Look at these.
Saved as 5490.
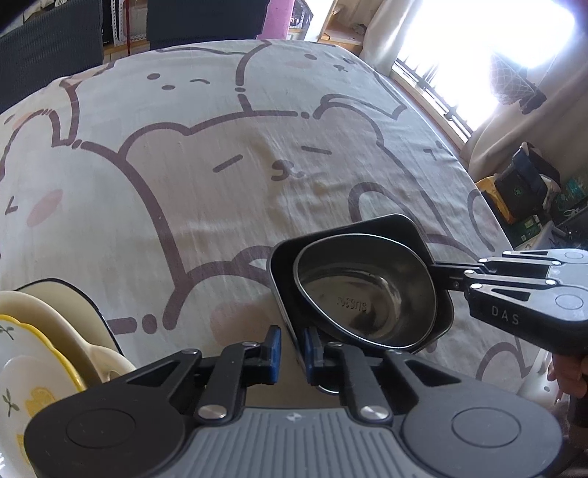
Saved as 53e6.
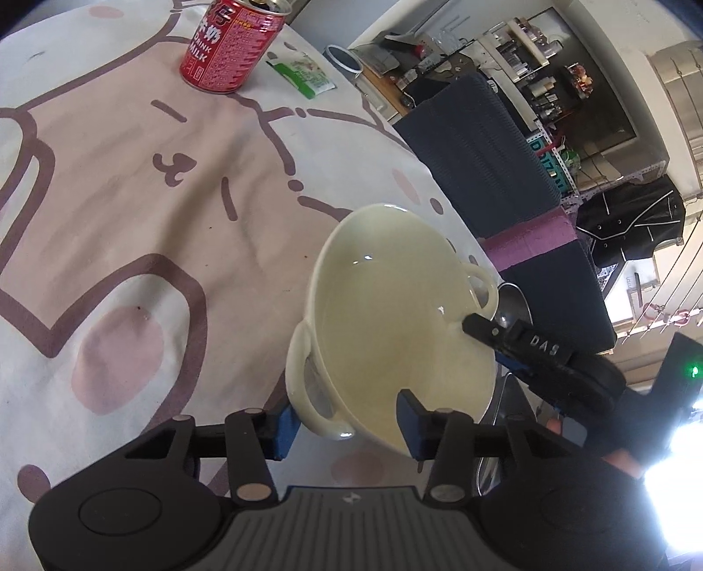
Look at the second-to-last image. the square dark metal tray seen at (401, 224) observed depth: 20.7 cm
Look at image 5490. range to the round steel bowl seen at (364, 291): 20.6 cm
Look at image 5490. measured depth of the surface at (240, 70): 32.4 cm
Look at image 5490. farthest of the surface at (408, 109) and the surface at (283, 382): the surface at (408, 109)
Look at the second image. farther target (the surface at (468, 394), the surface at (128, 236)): the surface at (468, 394)
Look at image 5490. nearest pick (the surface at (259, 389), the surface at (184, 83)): the surface at (259, 389)
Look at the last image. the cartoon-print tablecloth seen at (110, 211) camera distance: 15.0 cm
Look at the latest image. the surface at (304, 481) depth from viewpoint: 19.1 cm
